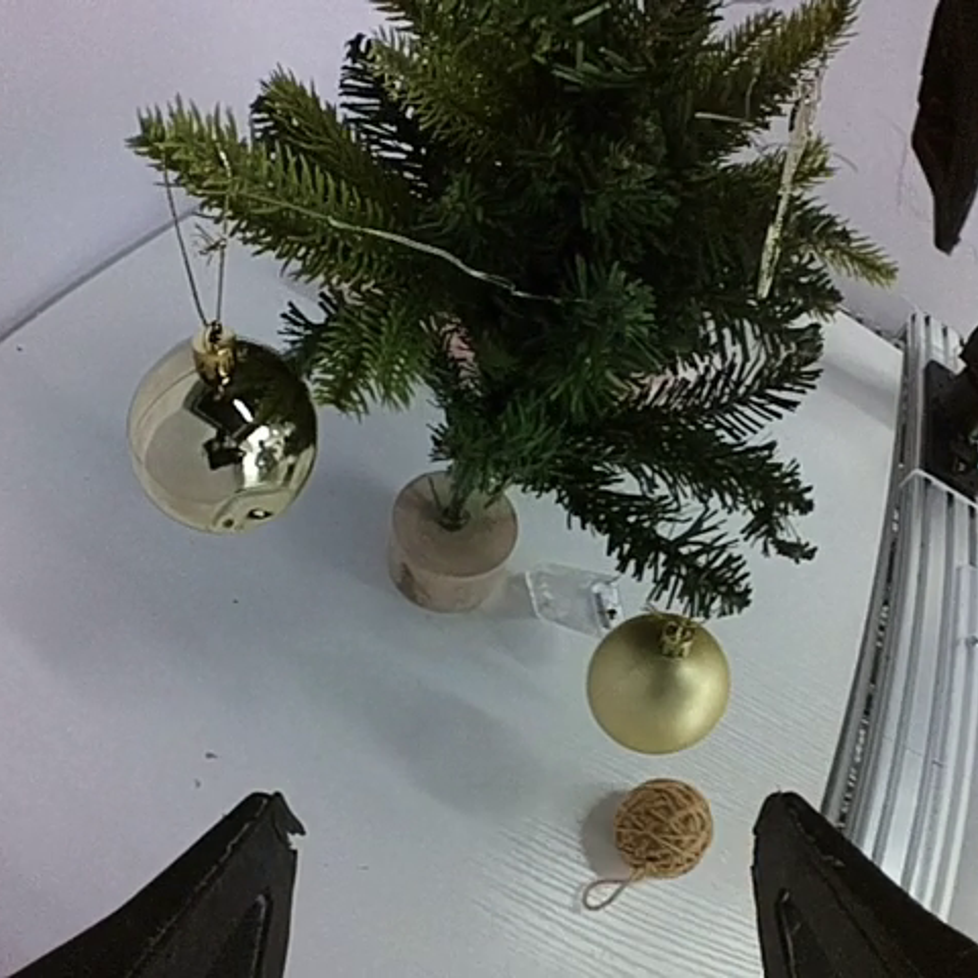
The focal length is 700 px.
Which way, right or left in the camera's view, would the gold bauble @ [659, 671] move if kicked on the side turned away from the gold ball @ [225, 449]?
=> left
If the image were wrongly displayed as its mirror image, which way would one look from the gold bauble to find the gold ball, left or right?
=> right
